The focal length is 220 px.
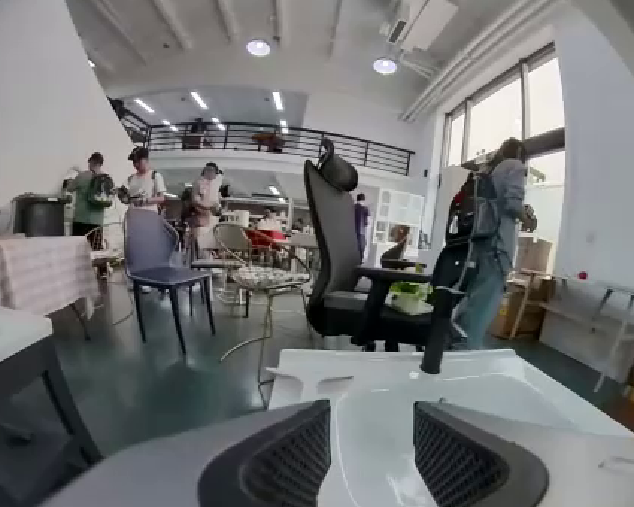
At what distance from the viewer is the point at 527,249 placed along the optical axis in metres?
1.901

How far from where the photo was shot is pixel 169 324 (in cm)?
161.6

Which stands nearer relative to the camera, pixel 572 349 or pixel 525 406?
pixel 525 406

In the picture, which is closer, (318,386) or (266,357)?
(318,386)

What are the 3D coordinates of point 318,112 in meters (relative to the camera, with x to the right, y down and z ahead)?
(-0.099, -3.968, 6.091)

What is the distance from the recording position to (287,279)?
3.693 ft

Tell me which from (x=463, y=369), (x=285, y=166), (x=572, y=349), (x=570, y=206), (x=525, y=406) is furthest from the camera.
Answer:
(x=285, y=166)

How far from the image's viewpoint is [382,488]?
0.145m

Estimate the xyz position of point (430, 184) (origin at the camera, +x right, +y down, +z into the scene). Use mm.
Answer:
(2687, -1808, 5064)

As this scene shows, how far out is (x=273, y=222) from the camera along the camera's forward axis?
443.3 centimetres

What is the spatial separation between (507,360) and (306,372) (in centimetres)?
50.6

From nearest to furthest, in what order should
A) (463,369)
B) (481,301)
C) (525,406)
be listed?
(525,406) → (463,369) → (481,301)

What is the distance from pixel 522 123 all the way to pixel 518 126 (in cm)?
15.5

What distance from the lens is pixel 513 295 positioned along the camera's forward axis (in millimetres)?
1627

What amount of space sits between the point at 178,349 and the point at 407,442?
148.4 cm

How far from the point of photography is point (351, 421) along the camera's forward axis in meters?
0.251

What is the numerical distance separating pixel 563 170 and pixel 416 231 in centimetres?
310.8

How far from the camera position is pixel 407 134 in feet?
20.053

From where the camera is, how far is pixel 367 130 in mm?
6105

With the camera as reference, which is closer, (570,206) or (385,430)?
(385,430)

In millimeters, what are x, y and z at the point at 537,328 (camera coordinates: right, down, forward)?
(2356, 736, 1594)

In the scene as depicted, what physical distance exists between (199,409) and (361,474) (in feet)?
3.073

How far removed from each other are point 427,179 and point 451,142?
1.176 metres
